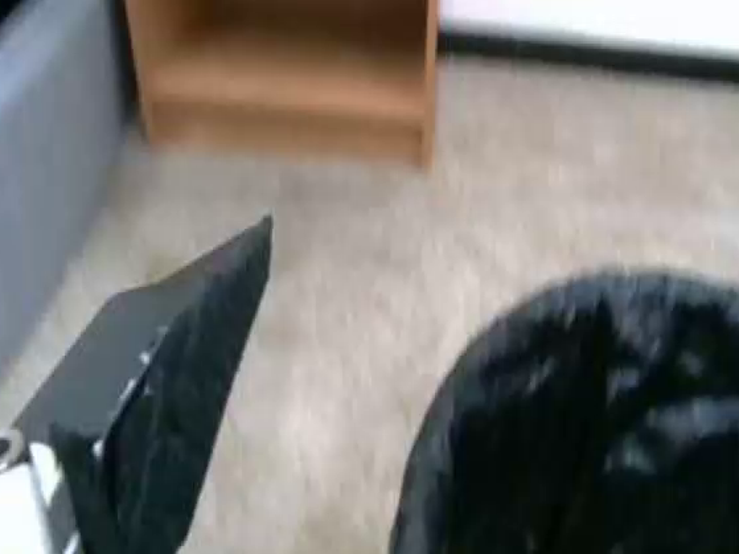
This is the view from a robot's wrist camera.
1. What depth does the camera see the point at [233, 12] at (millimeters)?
About 1114 mm.
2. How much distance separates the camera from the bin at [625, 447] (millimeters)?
319 mm.
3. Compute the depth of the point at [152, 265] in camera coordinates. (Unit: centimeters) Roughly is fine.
Approximately 79 cm.
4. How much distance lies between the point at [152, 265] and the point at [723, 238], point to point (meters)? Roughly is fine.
They're about 0.72 m apart.
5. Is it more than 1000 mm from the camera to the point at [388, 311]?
No.
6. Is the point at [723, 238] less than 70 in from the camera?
Yes.
